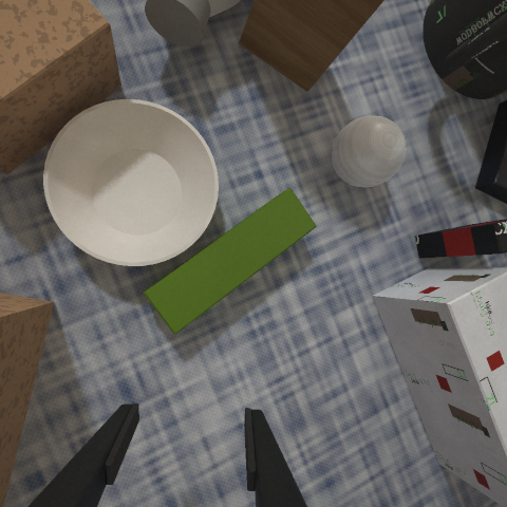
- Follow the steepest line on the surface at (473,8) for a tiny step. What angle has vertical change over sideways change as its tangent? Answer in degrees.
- 89°
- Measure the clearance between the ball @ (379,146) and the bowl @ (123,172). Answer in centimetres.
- 7.1 cm
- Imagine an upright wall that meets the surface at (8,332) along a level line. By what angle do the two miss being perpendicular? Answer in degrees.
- 90°
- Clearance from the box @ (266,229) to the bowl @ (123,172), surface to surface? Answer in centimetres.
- 0.6 cm
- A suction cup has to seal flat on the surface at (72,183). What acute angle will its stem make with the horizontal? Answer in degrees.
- 38°
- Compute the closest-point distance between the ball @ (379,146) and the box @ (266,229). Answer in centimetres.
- 3.3 cm
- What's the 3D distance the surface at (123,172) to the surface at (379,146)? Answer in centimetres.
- 13.7 cm
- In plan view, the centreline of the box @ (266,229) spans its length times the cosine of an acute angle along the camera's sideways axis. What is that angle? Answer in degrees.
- 36°
